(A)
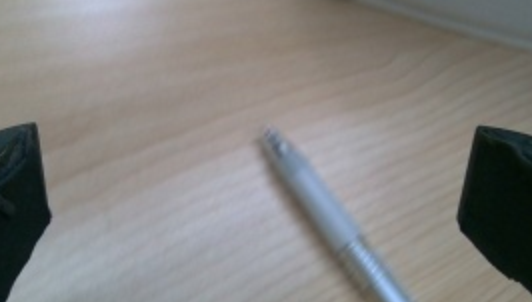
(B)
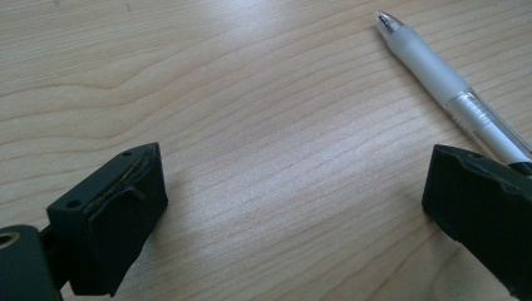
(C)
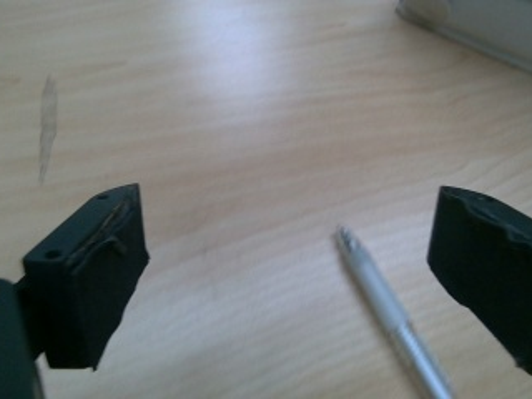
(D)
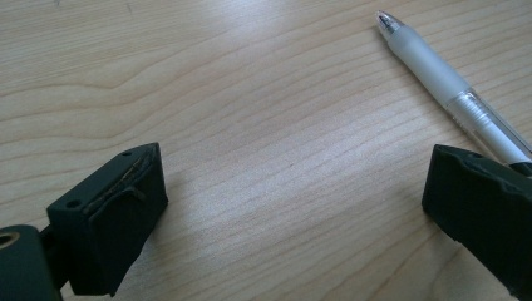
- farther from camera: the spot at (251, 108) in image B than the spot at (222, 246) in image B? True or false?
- true
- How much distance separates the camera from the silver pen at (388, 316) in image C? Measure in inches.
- 6.4 in from the camera.
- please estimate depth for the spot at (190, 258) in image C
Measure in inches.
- 6.9 in from the camera.
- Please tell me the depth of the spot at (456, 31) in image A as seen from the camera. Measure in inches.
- Its depth is about 10.2 in.
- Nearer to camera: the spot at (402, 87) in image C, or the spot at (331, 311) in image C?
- The spot at (331, 311) in image C is closer.
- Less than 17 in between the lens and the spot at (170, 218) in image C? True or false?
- true
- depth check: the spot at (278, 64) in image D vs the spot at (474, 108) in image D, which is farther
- The farther one is the spot at (278, 64) in image D.
